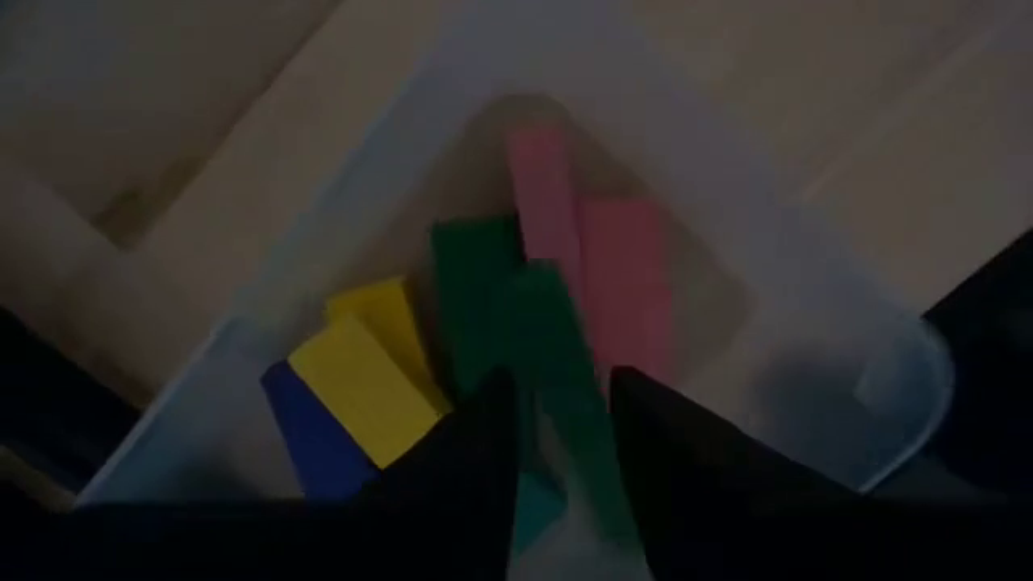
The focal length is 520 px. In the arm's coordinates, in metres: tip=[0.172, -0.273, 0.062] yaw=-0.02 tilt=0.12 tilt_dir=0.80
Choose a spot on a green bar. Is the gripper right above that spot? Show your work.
Green bar: pixel (556, 380)
Spot straight below the gripper: (546, 330)
Offset right in the image ≈ 0.002 m
Offset up in the image ≈ -0.015 m
Image right, in the arm's axes = (cos(yaw), sin(yaw)) = (cos(-0.02), sin(-0.02)) = (1.000, -0.020)
Image up, in the arm's axes = (-sin(yaw), cos(yaw)) = (0.020, 1.000)
Move = offset right × image right + offset up × image up = 0.002 × (1.000, -0.020) + (-0.015) × (0.020, 1.000) = (0.002, -0.015) m
New position = tip + move = (0.172, -0.273) + (0.002, -0.015) = (0.174, -0.288) m
Length of the move = √(0.002² + (-0.015)²) = 0.015 m
Lined up (within 0.02 m)? 0.015 < 0.02, so yes
